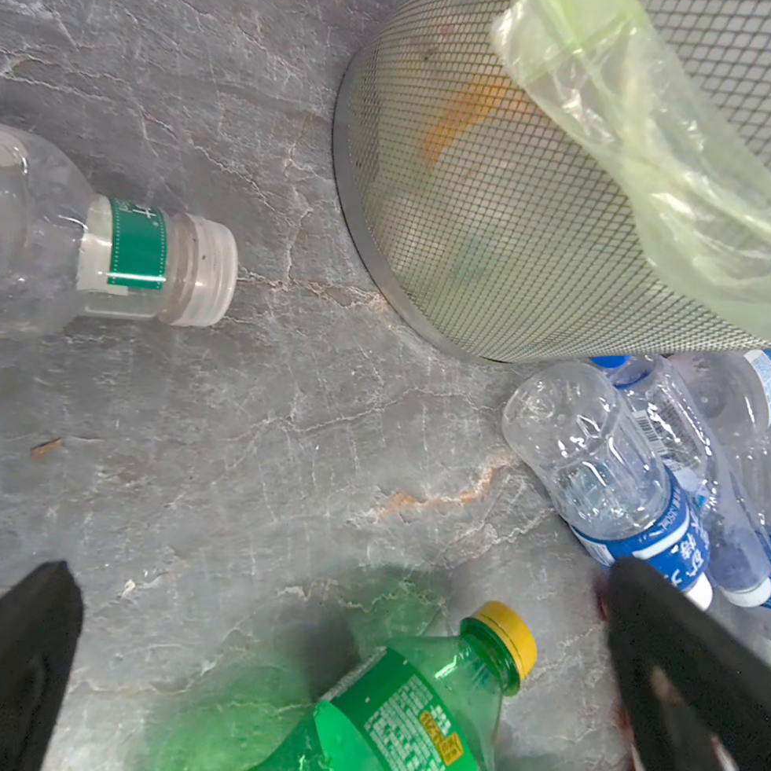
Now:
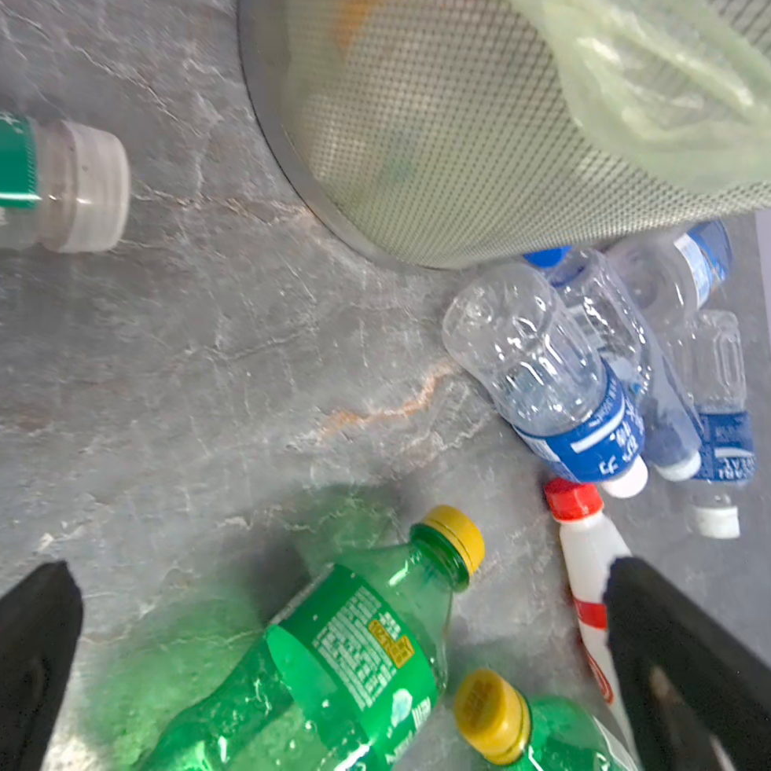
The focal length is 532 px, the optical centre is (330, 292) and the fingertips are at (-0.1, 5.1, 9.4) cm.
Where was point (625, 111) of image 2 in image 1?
[696, 258]
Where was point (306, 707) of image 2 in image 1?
out of view
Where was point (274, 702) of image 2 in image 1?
out of view
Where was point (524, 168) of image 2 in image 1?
[595, 286]
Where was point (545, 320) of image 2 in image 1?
[609, 421]
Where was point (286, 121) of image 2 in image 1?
[369, 217]
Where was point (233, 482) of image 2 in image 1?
[295, 552]
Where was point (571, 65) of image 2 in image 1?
[646, 215]
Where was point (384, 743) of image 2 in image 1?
out of view
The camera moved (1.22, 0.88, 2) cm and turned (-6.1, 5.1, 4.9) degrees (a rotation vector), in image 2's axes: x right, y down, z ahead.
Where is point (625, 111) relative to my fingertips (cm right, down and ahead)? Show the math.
In image 1: (696, 258)
Lens distortion: small, but non-square pixels can throw off triangulation
Estimated depth ≈ 12.7 cm
Right of the camera ≈ 7.0 cm
Down from the camera ≈ -4.0 cm
From the fingertips = (right, down, depth) - fingertips = (7.0, -4.0, 12.7) - (-0.1, 5.1, 9.4) = (7.1, -9.1, 3.3) cm
Between the fingers? no
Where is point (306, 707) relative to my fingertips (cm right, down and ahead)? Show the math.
In image 1: out of view, so can't triangulate
Estimated depth ≈ 17.8 cm
Right of the camera ≈ -0.8 cm
Down from the camera ≈ 13.0 cm
From the fingertips = (right, down, depth) - fingertips = (-0.8, 13.0, 17.8) - (-0.1, 5.1, 9.4) = (-0.7, 7.9, 8.4) cm
Between the fingers? no
